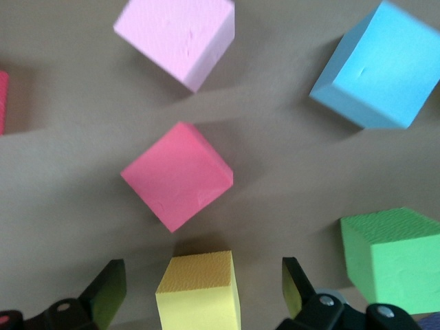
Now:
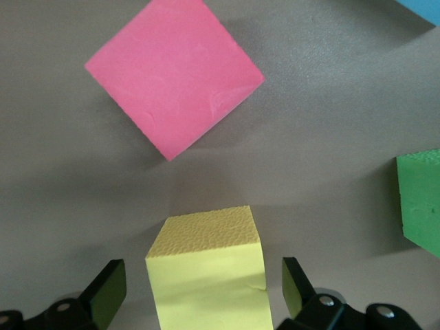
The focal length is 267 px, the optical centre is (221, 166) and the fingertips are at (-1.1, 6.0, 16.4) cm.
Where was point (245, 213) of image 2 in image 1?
[227, 258]
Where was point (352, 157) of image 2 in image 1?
[308, 217]
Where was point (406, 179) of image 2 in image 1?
[346, 236]
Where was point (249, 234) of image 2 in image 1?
[225, 278]
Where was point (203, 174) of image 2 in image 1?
[198, 227]
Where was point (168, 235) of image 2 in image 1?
[171, 275]
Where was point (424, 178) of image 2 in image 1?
[353, 239]
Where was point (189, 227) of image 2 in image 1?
[186, 269]
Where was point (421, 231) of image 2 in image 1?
[355, 275]
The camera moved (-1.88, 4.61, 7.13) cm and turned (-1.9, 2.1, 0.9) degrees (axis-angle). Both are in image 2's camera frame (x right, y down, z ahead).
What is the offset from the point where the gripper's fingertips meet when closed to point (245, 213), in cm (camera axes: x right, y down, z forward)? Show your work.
In image 1: (227, 258)
Lens distortion: small
Corrected for the turn = (227, 258) rotated by (1.9, -2.1, -0.9) degrees = (219, 248)
Disparity in y = 248 - 213 = 35 px
Pixels from centre = 248 - 166 = 82 px
Depth = (focal length × move down - pixels from centre × move ahead) / disparity = (267 × 4.61 - 82 × 7.13) / 35 = (1230.87 - 584.66) / 35 = 646.21 / 35 = 18.5 cm
Right of the camera = (x - centre x) × depth / focal length = (245 - 221) × 18.5 / 267 = 1.7 cm
Down from the camera = (y - centre y) × depth / focal length = (213 - 166) × 18.5 / 267 = 3.3 cm
Offset = (right, down, depth) - fingertips = (1.7, 3.3, 18.5) - (-1.1, 6.0, 16.4) = (2.8, -2.7, 2.1) cm
Between the fingers? no
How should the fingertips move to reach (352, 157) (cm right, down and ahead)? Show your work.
In image 1: (308, 217)
Lens distortion: small
Corrected for the turn = (308, 217) rotated by (1.9, -2.1, -0.9) degrees = (298, 206)
Disparity in x = 298 - 352 = -54 px
Pixels from centre = 298 - 221 = 77 px
Depth = (focal length × move right - pixels from centre × move ahead) / disparity = (267 × (-1.88) - 77 × 7.13) / (-54) = (-501.96 - 549.01) / (-54) = -1050.97 / (-54) = 19.5 cm
Right of the camera = (x - centre x) × depth / focal length = (352 - 221) × 19.5 / 267 = 9.6 cm
Down from the camera = (y - centre y) × depth / focal length = (157 - 166) × 19.5 / 267 = -0.7 cm
Offset = (right, down, depth) - fingertips = (9.6, -0.7, 19.5) - (-1.1, 6.0, 16.4) = (10.7, -6.7, 3.1) cm
Between the fingers? no
